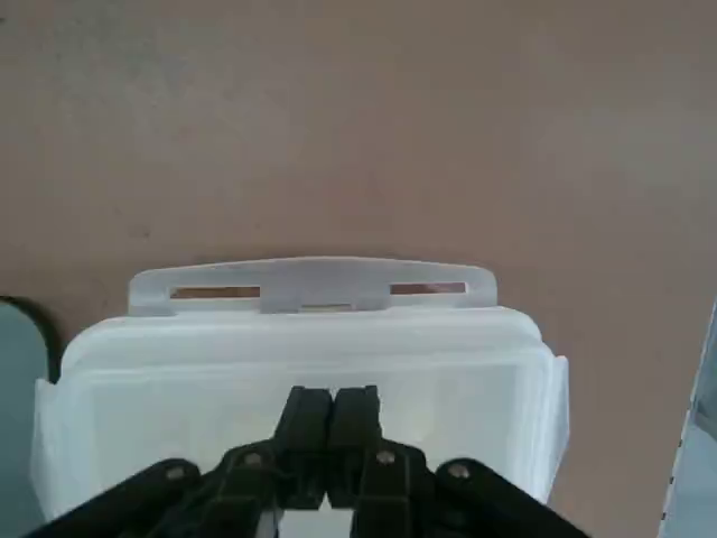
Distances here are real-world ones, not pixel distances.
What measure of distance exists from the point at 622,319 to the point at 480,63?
0.242 metres

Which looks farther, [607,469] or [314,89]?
[607,469]

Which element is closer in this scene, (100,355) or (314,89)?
(100,355)

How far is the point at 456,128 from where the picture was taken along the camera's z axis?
306 millimetres

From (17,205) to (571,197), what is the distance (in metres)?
0.379

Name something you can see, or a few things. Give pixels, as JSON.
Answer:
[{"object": "lid", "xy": [448, 387]}]

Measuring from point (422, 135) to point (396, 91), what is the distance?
0.113ft

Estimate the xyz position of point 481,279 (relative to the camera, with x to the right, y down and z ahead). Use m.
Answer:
(0.090, 0.004, 0.326)

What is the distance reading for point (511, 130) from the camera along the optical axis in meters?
0.315

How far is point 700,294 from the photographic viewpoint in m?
0.379

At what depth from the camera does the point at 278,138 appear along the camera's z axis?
0.926ft

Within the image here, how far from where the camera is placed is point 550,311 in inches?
13.79

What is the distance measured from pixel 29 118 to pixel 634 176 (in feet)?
1.387

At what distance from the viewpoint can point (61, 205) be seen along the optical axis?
10.38 inches

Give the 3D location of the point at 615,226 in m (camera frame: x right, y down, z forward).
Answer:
(0.205, -0.038, 0.348)

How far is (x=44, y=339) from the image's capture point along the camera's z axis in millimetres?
265

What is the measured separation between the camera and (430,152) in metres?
0.305

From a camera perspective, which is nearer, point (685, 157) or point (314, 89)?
point (314, 89)
